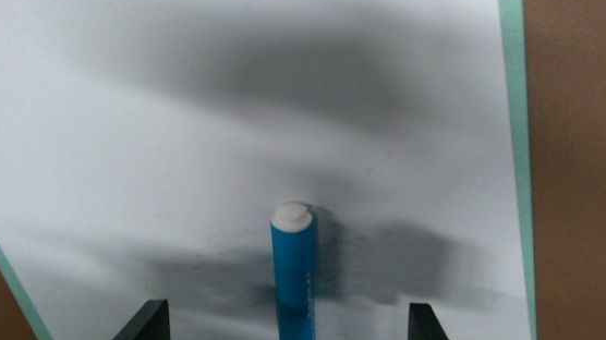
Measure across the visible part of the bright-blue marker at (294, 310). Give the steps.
Physical size ~ 1.4 cm
Opposite edges: (277, 310), (313, 310)
Size in pixels = 313 - 277 = 36 px
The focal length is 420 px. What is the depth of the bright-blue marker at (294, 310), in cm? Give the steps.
Distance = focal length * physical size / size in pixels = 420 * 1.4 / 36 = 16.3 cm
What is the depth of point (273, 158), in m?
0.157
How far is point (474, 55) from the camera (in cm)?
14.2
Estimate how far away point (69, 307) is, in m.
0.185
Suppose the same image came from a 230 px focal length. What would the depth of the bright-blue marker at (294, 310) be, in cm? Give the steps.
Distance = focal length * physical size / size in pixels = 230 * 1.4 / 36 = 8.9 cm
